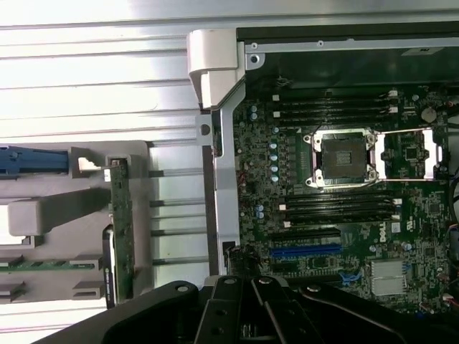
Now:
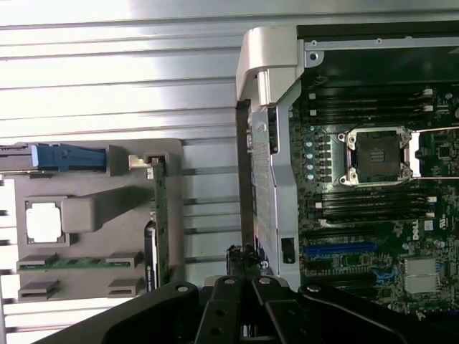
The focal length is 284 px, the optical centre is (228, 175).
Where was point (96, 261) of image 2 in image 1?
[61, 263]
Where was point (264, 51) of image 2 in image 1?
[204, 54]
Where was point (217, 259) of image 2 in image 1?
[186, 261]
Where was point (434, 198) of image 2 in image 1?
[400, 200]
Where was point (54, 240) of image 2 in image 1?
[19, 242]
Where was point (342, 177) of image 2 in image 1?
[308, 179]
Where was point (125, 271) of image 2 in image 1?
[90, 273]
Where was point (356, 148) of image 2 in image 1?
[322, 150]
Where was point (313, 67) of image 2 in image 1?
[254, 69]
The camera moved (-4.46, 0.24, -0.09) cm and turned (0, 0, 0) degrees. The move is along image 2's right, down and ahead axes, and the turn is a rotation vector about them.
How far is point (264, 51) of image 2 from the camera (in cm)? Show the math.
In image 1: (204, 54)
Lens distortion: small
With the camera's turn undone = (204, 54) rotated by (0, 0, 0) degrees = (204, 54)
Shift in x = 204 - 264 = -60 px
Pixels from centre = 204 - 228 = -24 px
Depth = (focal length × move right - pixels from centre × move ahead) / shift = (284 × (-4.46) - (-24) × (-0.09)) / (-60) = (-1266.64 - 2.16) / (-60) = -1268.8 / (-60) = 21.1 cm
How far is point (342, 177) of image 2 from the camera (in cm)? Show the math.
In image 1: (308, 179)
Lens distortion: small
With the camera's turn undone = (308, 179) rotated by (0, 0, 0) degrees = (308, 179)
Shift in x = 308 - 342 = -34 px
Pixels from centre = 308 - 228 = 80 px
Depth = (focal length × move right - pixels from centre × move ahead) / shift = (284 × (-4.46) - 80 × (-0.09)) / (-34) = (-1266.64 - (-7.2)) / (-34) = -1259.44 / (-34) = 37.0 cm
